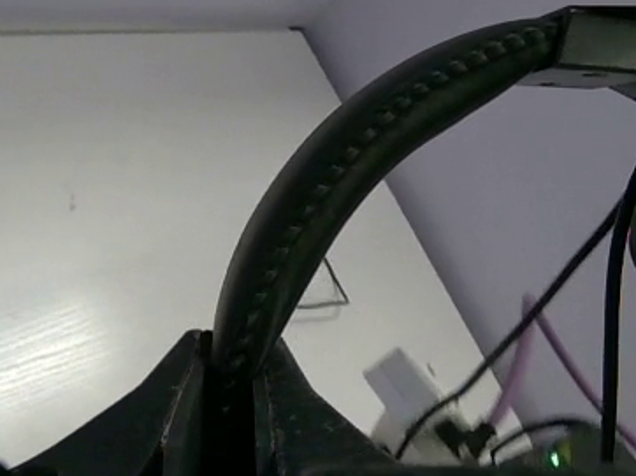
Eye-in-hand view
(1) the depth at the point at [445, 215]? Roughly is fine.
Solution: 920 millimeters
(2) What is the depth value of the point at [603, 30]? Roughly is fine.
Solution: 128 millimeters
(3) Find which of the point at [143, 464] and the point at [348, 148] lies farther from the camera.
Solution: the point at [348, 148]
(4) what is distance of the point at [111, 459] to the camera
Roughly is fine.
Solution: 78 millimeters
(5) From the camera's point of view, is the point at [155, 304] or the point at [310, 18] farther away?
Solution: the point at [310, 18]
